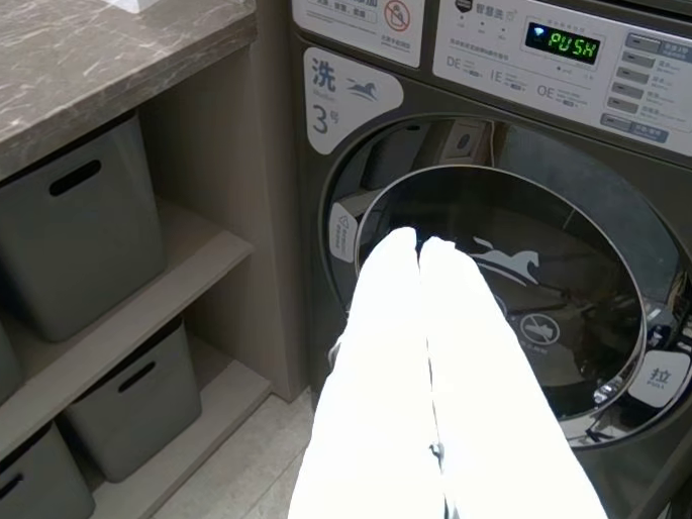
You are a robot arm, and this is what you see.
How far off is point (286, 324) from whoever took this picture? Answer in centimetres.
127.4 cm

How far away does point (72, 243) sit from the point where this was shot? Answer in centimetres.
90.2 cm

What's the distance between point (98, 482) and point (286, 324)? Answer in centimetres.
47.0 cm

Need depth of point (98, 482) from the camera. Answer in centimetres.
125.2 cm

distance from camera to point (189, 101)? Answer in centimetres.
103.3 cm

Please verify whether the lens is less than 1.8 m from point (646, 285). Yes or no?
Yes

